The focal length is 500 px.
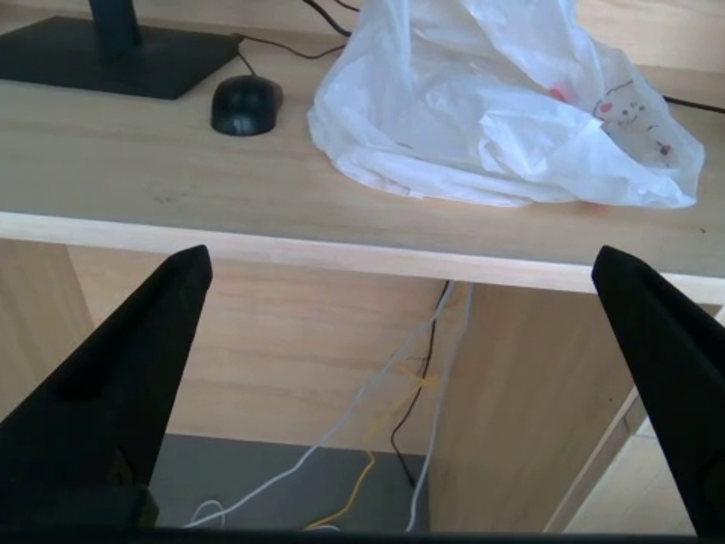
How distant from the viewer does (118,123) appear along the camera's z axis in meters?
0.37

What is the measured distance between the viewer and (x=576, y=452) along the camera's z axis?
0.42 metres

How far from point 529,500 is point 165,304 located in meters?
0.52

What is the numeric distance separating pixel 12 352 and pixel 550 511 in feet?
2.52

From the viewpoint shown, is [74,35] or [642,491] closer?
[642,491]

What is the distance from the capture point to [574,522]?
0.42 m

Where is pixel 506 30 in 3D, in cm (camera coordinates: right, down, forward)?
(12.8, -21.6, 43.9)

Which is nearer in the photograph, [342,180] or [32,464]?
[32,464]

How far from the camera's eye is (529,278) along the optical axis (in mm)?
262

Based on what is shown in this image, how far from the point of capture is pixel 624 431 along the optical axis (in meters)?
0.35

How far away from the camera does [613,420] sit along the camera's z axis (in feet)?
1.20

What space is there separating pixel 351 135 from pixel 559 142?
14.4cm

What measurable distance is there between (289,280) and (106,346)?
773 millimetres

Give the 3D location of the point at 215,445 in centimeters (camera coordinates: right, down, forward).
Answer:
(-33.4, 38.8, 108.0)

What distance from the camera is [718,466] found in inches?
3.11

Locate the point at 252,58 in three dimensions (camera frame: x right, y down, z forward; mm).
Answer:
(-117, -224, 515)

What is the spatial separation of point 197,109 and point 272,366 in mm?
658

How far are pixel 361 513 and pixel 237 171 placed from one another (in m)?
0.88

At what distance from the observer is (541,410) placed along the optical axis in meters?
0.50

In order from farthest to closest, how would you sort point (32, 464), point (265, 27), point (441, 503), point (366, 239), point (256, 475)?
point (256, 475) → point (441, 503) → point (265, 27) → point (366, 239) → point (32, 464)

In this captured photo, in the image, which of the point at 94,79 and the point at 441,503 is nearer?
the point at 94,79

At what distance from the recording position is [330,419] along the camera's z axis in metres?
1.05

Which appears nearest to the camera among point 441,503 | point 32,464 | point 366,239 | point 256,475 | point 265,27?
point 32,464
